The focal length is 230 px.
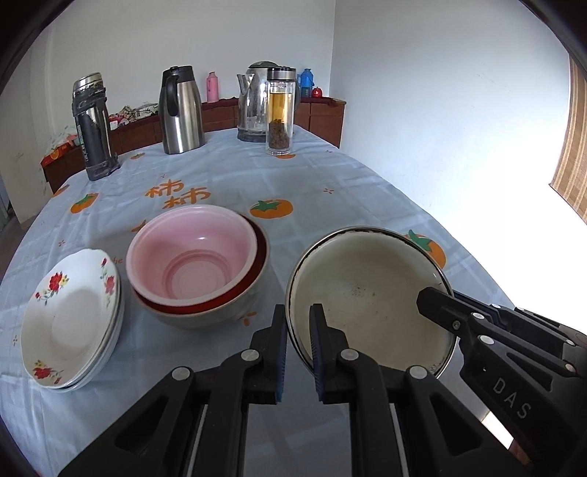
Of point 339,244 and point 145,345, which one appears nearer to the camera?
point 339,244

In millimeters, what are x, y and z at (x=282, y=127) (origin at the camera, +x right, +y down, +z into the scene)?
(-31, -292, 467)

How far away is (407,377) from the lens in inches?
2.48

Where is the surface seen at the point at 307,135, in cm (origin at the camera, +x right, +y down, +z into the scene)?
(3.7, -38.3, 66.4)

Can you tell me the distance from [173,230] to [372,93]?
2263 mm

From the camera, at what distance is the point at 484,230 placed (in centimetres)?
109.1

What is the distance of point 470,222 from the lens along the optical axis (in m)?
1.183

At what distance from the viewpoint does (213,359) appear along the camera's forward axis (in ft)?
0.549

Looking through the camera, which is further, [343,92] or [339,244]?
[343,92]

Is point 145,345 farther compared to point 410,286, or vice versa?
point 145,345

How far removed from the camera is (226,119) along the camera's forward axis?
1.882 m

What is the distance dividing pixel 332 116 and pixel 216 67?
4.669 feet

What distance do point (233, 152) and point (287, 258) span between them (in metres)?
0.394

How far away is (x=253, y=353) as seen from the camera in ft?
0.255

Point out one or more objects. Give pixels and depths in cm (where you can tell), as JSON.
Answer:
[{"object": "red-rimmed bowl", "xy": [256, 264], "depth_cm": 17.1}, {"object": "dark flask", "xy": [93, 128]}, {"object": "glass tea bottle", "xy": [279, 114]}, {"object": "wooden sideboard", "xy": [323, 114], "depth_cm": 212.1}, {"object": "pink bowl", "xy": [190, 253], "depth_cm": 22.0}, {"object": "cream enamel bowl", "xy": [366, 290], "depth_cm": 15.1}]

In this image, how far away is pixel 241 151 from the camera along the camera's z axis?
1.721ft

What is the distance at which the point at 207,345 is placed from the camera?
177 mm

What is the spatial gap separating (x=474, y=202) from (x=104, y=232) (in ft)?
5.729
